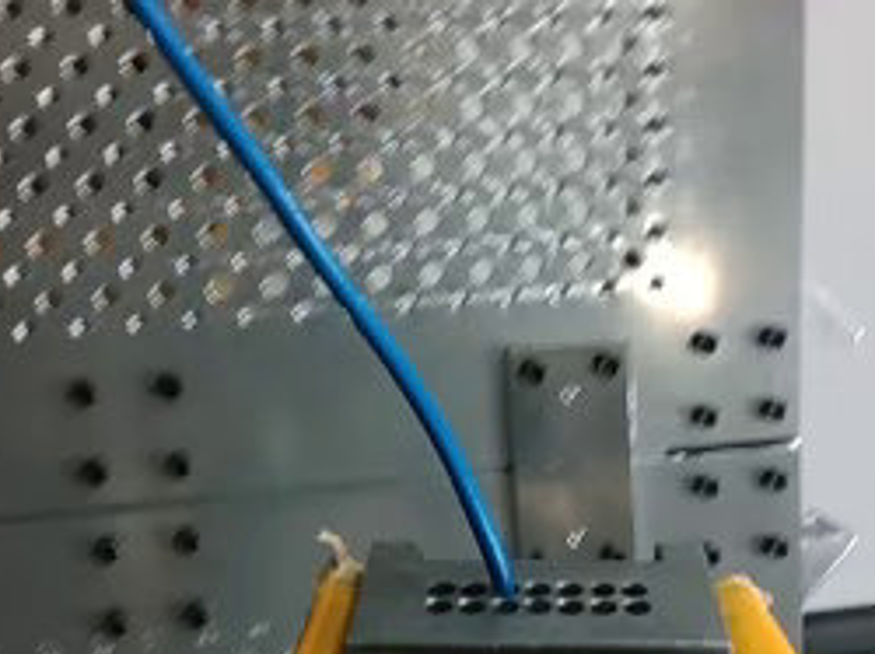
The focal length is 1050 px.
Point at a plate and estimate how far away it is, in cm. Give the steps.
Pixel: (572, 449)
Opposite edges: (509, 465), (627, 460)
Size in the image = √((627 - 509)² + (465 - 460)²) = 118 px
True size ≈ 5.0 cm
Distance from the camera = focal length × true size / size in the image = 1050 × 5.0 / 118 = 44.5 cm
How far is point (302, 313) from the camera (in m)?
0.408
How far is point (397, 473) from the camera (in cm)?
42.6
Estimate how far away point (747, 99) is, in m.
0.419
